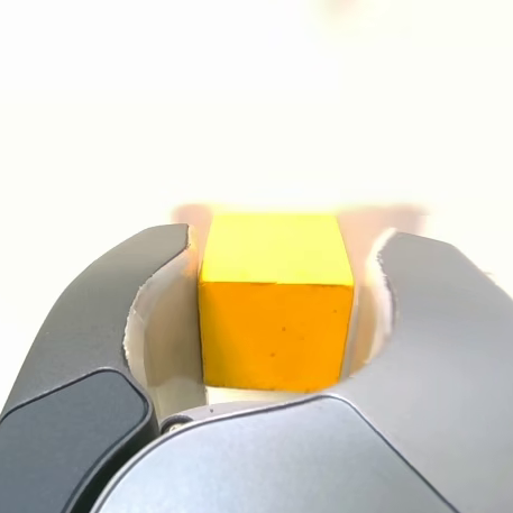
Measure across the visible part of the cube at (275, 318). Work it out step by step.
Actual span ≈ 5.2 cm
Opposite edges: (274, 390), (277, 212)
Span in pixels = √((277 - 274)² + (390 - 212)²) = 178 px
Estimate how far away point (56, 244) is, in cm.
16.2
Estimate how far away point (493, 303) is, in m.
0.074
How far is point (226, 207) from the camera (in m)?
0.142
